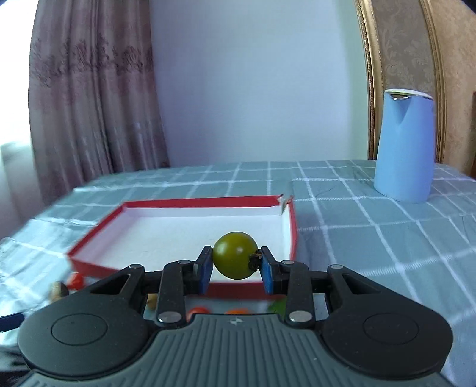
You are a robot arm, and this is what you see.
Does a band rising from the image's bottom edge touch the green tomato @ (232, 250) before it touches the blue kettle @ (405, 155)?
yes
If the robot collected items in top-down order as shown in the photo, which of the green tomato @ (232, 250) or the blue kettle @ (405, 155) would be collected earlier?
the blue kettle
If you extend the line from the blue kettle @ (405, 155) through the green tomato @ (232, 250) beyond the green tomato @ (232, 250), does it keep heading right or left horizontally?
left
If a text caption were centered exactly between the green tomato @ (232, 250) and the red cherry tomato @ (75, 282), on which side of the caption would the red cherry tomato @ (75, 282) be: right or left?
left
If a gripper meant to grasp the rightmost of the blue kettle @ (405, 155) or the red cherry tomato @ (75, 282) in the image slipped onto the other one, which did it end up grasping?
the red cherry tomato
